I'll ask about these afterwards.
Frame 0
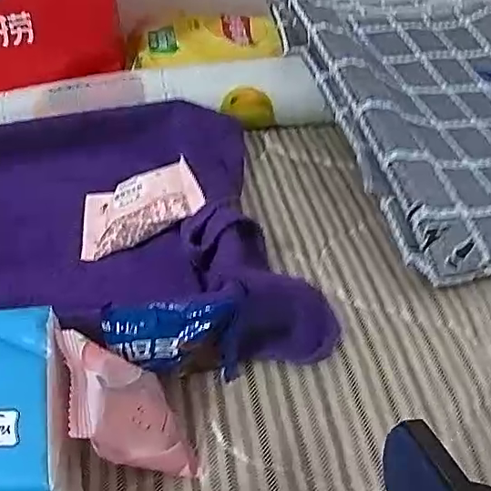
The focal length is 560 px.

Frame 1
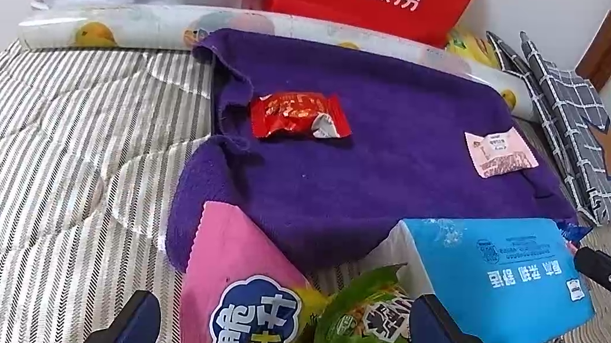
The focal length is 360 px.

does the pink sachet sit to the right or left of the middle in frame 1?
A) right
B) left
A
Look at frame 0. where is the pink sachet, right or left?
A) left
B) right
A
